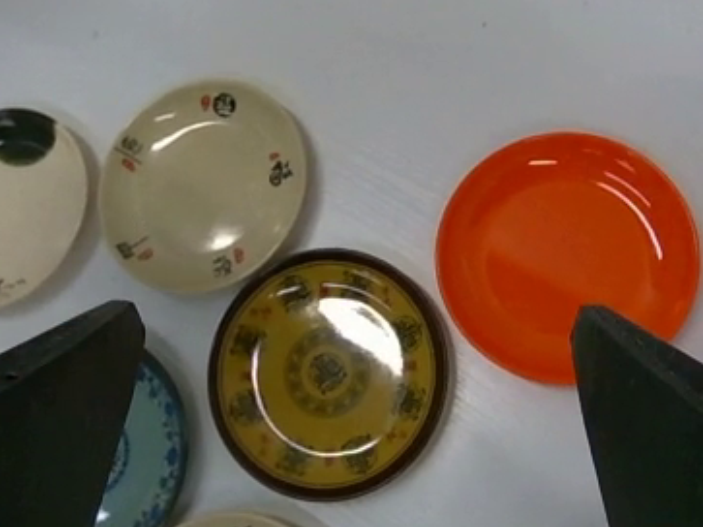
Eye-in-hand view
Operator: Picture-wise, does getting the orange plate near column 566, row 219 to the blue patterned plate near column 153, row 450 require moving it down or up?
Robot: Down
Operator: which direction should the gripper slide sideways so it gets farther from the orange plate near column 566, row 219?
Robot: Left
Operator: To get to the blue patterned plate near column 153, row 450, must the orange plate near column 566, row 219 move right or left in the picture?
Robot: Left
